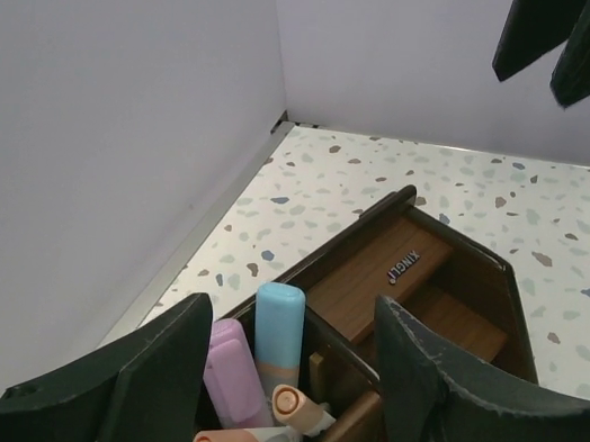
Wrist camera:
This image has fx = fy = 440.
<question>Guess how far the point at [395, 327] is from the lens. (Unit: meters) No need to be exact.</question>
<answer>around 0.11 m</answer>
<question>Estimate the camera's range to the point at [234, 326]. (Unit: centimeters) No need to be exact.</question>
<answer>around 19 cm</answer>
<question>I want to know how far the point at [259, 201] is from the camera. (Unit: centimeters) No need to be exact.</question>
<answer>around 52 cm</answer>
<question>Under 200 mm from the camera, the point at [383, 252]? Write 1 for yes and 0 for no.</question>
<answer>0</answer>
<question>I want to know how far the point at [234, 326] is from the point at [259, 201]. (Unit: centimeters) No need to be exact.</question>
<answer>around 33 cm</answer>
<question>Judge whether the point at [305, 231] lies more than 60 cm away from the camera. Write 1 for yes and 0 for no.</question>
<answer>0</answer>
